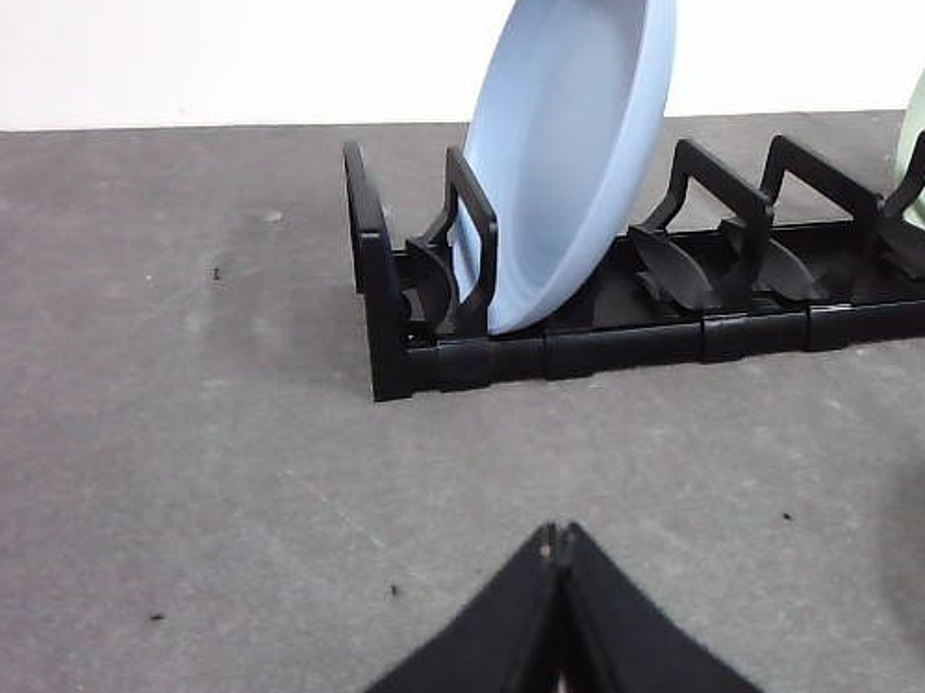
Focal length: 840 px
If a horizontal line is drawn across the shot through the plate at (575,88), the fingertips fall below it.
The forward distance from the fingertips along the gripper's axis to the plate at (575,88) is 32.0 centimetres.
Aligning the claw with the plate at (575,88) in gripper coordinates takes 0.8 centimetres to the right and 6.2 centimetres up.
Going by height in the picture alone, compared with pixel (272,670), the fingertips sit higher.
